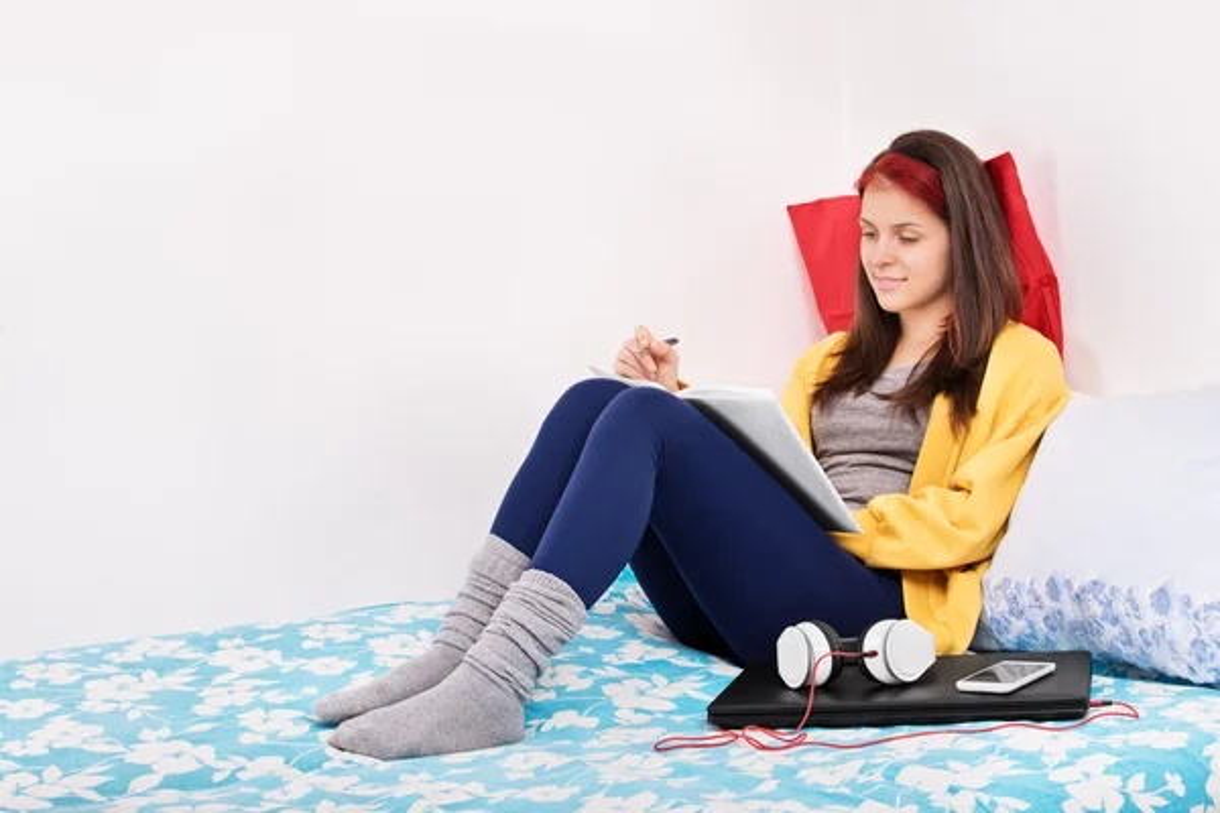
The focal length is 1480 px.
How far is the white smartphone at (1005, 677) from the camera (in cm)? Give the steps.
Edge pixels: (955, 685), (1056, 665)
Physical span across the line of sight ≈ 10.4 cm
Span in the image = sqrt((1056 - 955)^2 + (685 - 665)^2) = 103 px
Depth = focal length * physical span / span in the image = 1480 * 10.4 / 103 = 149.4 cm
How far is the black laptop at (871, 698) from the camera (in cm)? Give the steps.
Edge pixels: (714, 698), (1091, 684)
Physical span across the line of sight ≈ 38.2 cm
Span in the image = sqrt((1091 - 714)^2 + (698 - 684)^2) = 377 px
Depth = focal length * physical span / span in the image = 1480 * 38.2 / 377 = 150.0 cm
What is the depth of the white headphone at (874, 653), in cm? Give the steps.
Edge pixels: (775, 657), (936, 650)
Physical span across the line of sight ≈ 16.7 cm
Span in the image = sqrt((936 - 775)^2 + (657 - 650)^2) = 161 px
Depth = focal length * physical span / span in the image = 1480 * 16.7 / 161 = 153.5 cm
